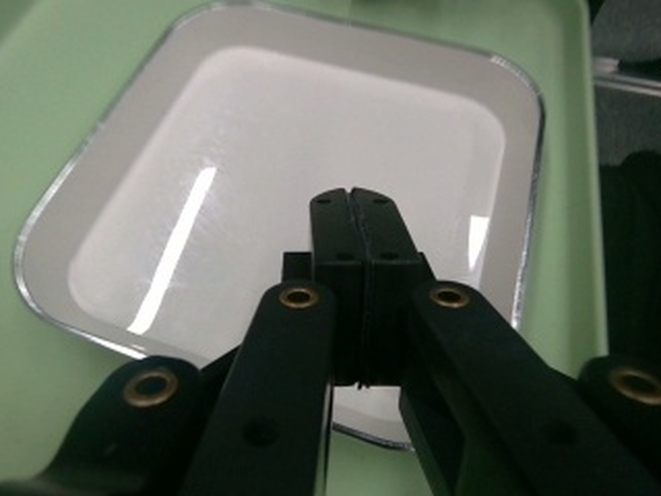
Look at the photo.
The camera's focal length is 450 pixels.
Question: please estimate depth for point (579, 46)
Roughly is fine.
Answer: 21 cm

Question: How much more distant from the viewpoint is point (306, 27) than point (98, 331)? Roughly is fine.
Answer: 5 cm

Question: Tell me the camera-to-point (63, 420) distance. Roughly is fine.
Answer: 13 cm

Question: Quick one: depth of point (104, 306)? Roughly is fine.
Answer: 15 cm

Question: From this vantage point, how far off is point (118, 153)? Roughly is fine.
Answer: 17 cm

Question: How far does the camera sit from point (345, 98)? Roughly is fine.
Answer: 20 cm

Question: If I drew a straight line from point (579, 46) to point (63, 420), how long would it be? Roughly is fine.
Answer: 25 cm

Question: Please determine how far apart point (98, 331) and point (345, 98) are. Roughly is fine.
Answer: 14 cm

